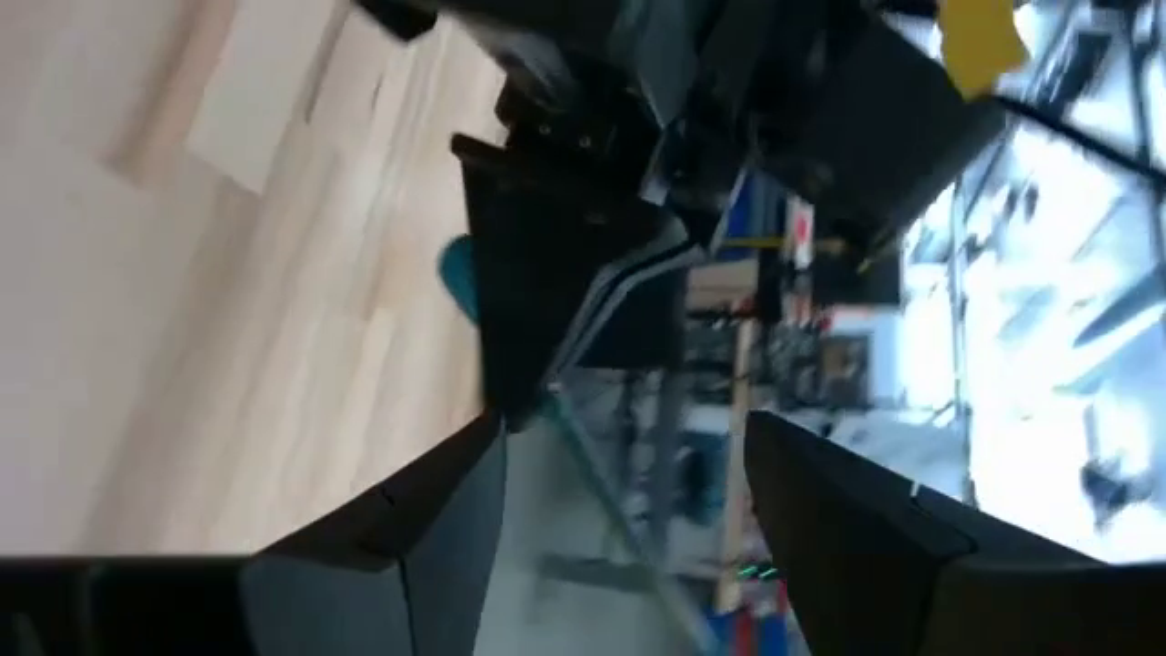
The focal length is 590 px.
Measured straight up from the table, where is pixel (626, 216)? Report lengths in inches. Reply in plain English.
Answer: Measured up from the table, pixel (626, 216) is at 8.2 inches.
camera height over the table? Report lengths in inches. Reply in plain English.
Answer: The camera is 9.8 inches above the table.
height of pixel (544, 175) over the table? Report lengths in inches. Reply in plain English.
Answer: Measured up from the table, pixel (544, 175) is at 7.4 inches.
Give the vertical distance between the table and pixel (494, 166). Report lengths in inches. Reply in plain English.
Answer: Measured up from the table, pixel (494, 166) is at 6.9 inches.
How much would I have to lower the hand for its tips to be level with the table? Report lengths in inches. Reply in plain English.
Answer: The tool tip's height over the table is 8.7 inches.
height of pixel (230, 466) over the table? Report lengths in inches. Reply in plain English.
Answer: Pixel (230, 466) is 0.0 inches above the table.
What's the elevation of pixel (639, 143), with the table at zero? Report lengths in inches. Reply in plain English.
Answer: Relative to the table, the height of pixel (639, 143) is 8.3 inches.
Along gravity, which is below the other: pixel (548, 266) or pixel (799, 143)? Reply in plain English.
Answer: The one that's lower is pixel (548, 266).
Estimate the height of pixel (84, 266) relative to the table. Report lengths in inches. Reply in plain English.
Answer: Pixel (84, 266) is 0.0 inches above the table.
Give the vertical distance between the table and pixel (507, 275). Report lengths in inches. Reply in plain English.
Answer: Measured up from the table, pixel (507, 275) is at 6.9 inches.
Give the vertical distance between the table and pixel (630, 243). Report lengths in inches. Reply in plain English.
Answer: Measured up from the table, pixel (630, 243) is at 8.2 inches.
